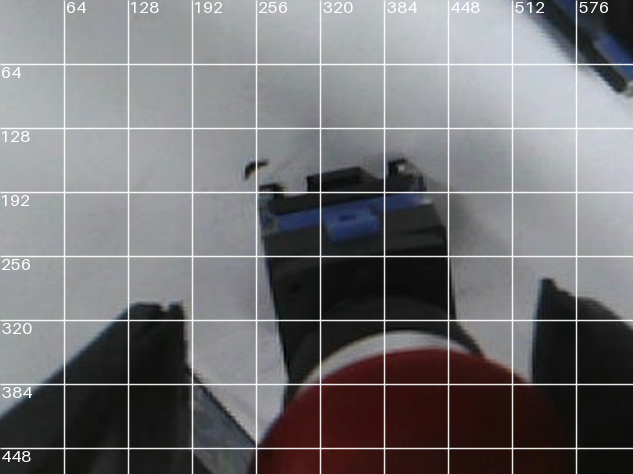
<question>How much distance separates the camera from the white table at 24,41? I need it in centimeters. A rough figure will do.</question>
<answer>15 cm</answer>
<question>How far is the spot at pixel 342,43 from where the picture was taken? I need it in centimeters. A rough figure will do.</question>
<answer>16 cm</answer>
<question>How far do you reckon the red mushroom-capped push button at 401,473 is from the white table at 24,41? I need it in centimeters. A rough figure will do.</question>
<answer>10 cm</answer>
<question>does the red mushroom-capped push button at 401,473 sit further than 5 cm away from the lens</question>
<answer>Yes</answer>
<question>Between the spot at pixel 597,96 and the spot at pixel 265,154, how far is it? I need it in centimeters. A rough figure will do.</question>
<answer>7 cm</answer>
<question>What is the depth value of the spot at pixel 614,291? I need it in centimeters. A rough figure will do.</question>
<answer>18 cm</answer>
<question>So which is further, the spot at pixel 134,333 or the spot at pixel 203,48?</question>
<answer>The spot at pixel 203,48</answer>
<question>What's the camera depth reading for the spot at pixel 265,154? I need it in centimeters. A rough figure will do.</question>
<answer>16 cm</answer>
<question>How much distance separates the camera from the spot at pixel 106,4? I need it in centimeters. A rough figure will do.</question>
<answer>15 cm</answer>
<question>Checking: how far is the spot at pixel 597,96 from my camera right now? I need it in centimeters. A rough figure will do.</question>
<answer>17 cm</answer>
